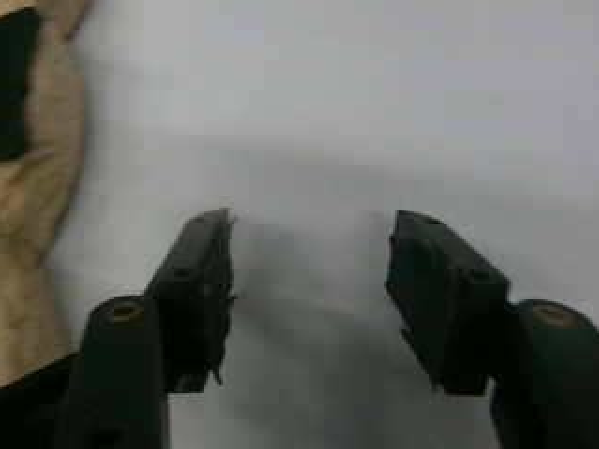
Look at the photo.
(1) how about the point at x=337, y=405, is it farther than 10 inches from the camera
Solution: Nope
(2) how about the point at x=347, y=246, is it farther than 7 inches from the camera
Solution: Nope
(3) how about the point at x=169, y=103, is it farther than 10 inches from the camera
Solution: Nope
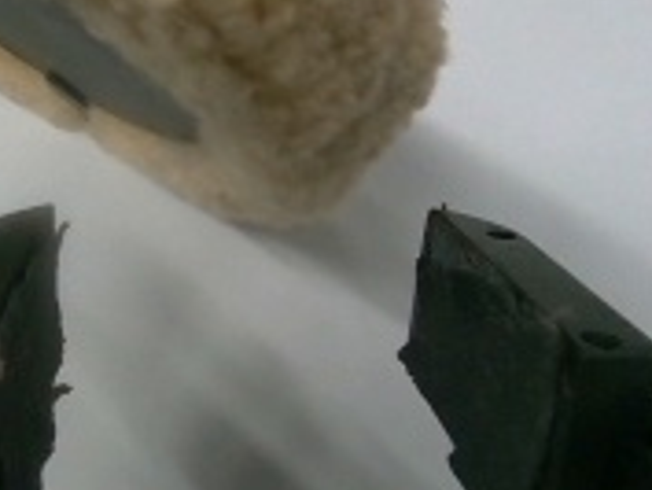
(4) how about the outer faces at x=583, y=340, is it farther than 7 inches from the camera
Solution: Nope
(5) how about the point at x=399, y=480, is it farther than 8 inches from the camera
Solution: Nope
(6) how about the point at x=565, y=145, is it farther than 3 inches from the camera
Solution: Yep
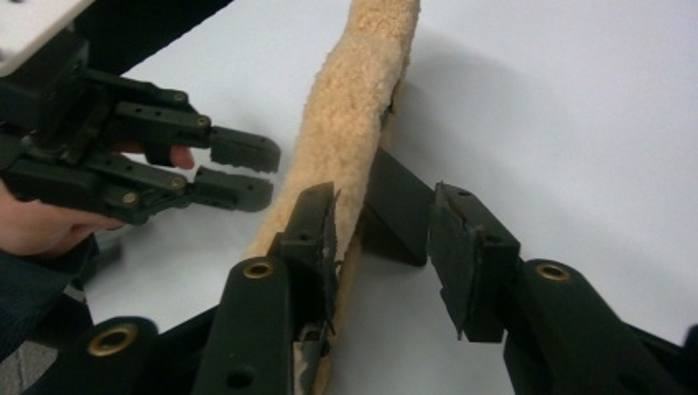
(7) how about the dark back stand at x=399, y=204, is it farther than 20 inches from the camera
Solution: Nope
(8) how about the point at x=469, y=323, is it farther than 1.9 inches from the camera
Solution: Yep
(9) how about the point at x=97, y=91, is it farther than 20 inches from the camera
Solution: Nope
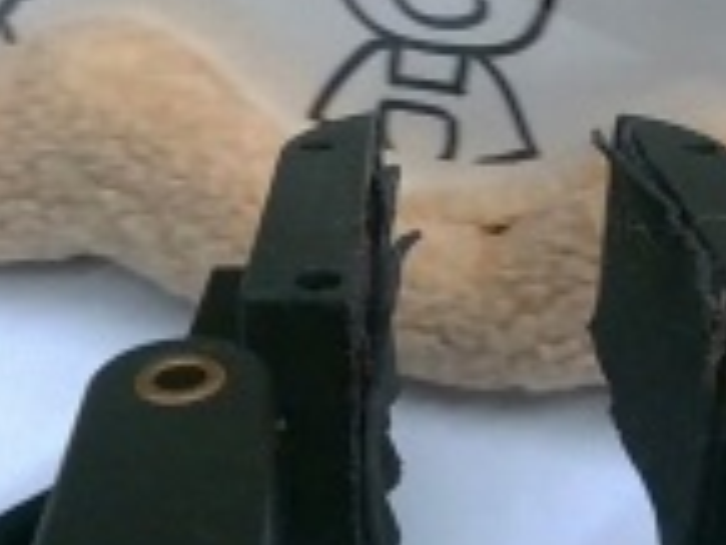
(10) how about the point at x=152, y=472, is it farther than 5.7 inches from the camera
Solution: Nope
(11) how about the point at x=683, y=97, is it farther than 3 inches from the camera
Solution: Yep
(12) how about the point at x=468, y=307, is it farther than 10 inches from the camera
Solution: Nope
